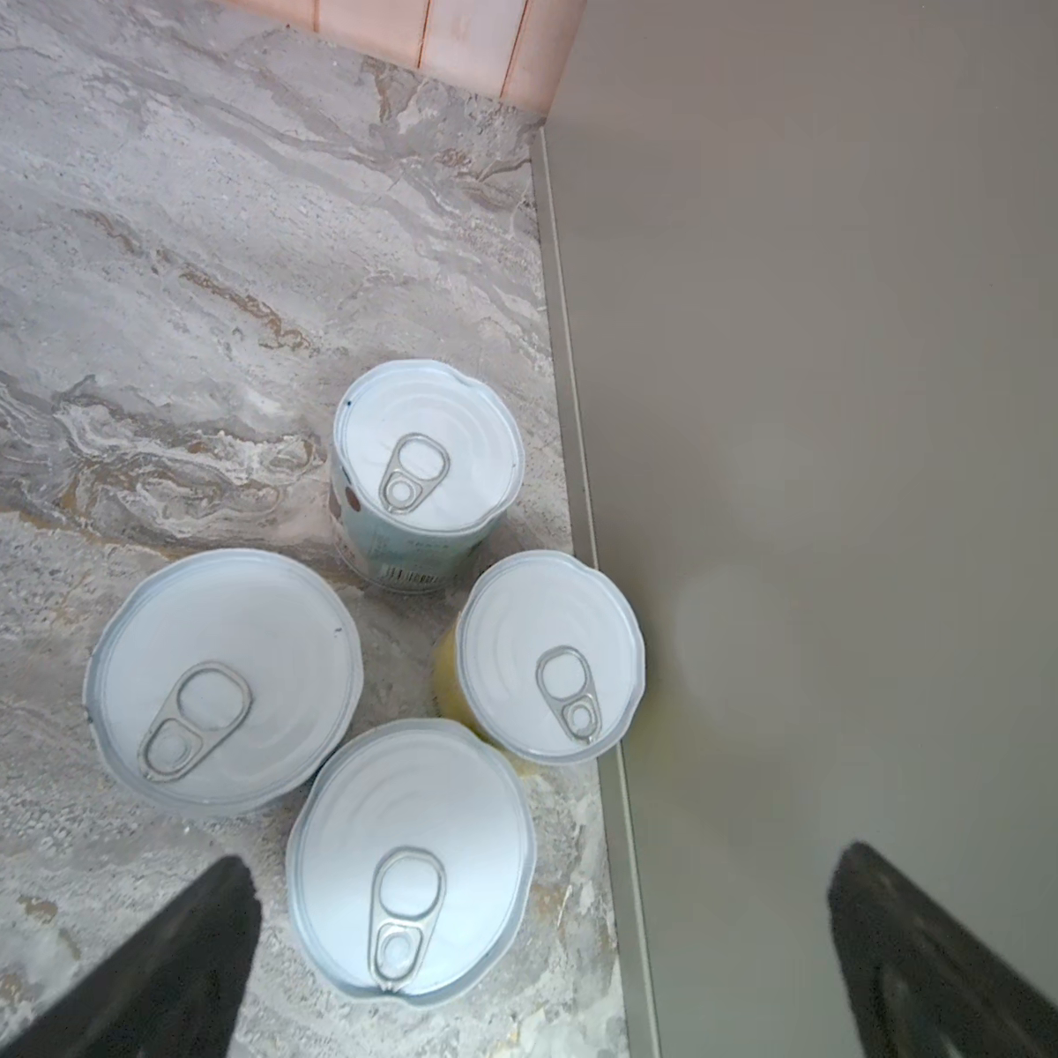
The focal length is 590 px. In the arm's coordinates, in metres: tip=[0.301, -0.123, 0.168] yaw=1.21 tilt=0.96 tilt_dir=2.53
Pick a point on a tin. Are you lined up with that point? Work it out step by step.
Tin: pixel (427, 443)
Going straight down, the gripper lands at: (422, 874)
Gap right in the picture ≈ -0.012 m
Gap up in the picture ≈ 0.141 m
Picture right, in the arm's axes = (cos(yaw), sin(yaw)) = (cos(1.21), sin(1.21)) = (0.353, 0.936)
Picture up, in the arm's axes = (-sin(yaw), cos(yaw)) = (-0.936, 0.353)
Move = gap right × picture right + gap up × picture up = -0.012 × (0.353, 0.936) + 0.141 × (-0.936, 0.353) = (-0.136, 0.039) m
Goal = tip + move = (0.301, -0.123) + (-0.136, 0.039) = (0.165, -0.084) m
Length of the move = √((-0.136)² + 0.039²) = 0.141 m
Lined up (within 0.02 m)? 0.141 ≥ 0.02, so no
